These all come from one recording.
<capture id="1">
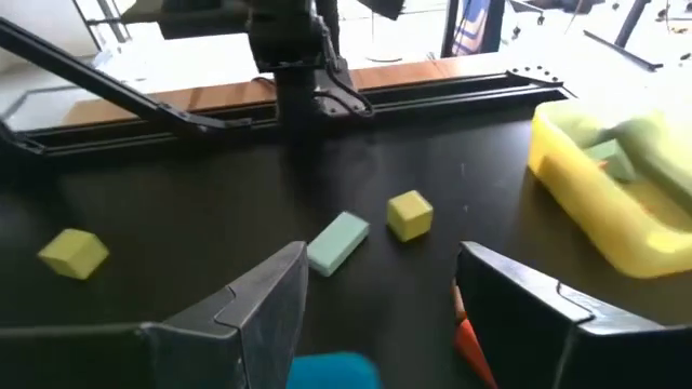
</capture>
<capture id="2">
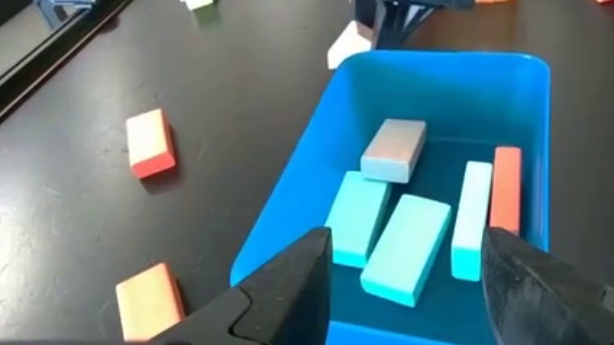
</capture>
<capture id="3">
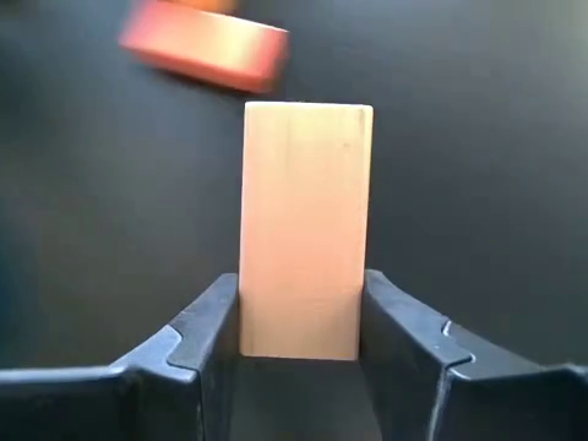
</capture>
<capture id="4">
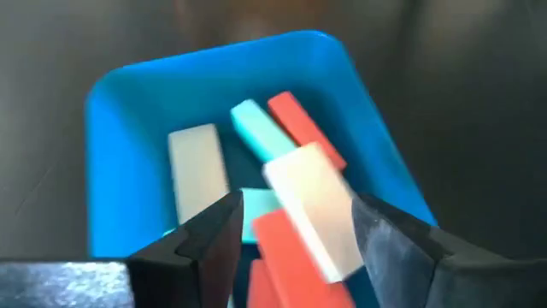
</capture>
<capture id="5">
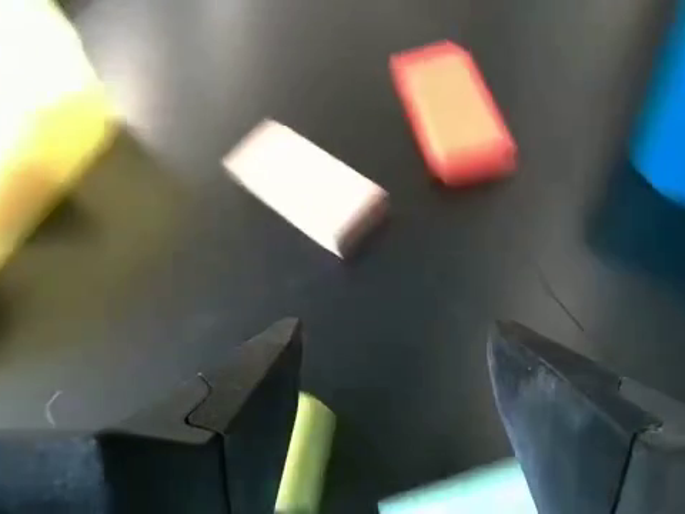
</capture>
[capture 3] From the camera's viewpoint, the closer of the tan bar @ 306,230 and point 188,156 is the tan bar @ 306,230.
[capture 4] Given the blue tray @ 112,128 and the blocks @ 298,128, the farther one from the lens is the blocks.
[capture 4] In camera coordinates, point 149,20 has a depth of 23.4 centimetres.
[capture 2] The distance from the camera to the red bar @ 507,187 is 24.2 centimetres.
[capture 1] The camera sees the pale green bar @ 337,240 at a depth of 31.6 centimetres.
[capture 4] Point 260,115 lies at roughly 15.3 centimetres from the camera.
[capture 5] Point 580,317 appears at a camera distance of 15.6 centimetres.
